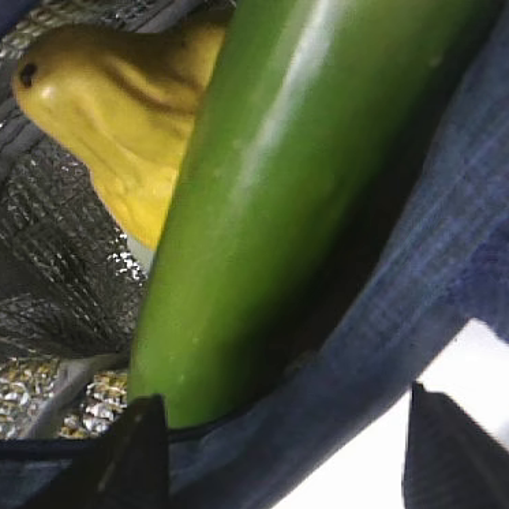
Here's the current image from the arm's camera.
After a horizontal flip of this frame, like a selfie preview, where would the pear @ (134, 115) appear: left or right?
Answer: right
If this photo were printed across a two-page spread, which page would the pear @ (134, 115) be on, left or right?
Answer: left
